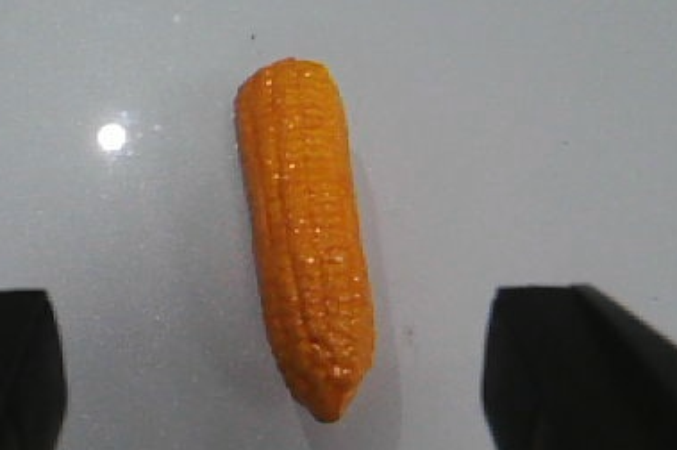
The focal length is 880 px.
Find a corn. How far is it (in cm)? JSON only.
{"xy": [286, 108], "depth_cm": 32.8}
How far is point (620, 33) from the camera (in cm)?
38.8
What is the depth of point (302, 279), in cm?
29.5
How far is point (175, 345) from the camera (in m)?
0.330
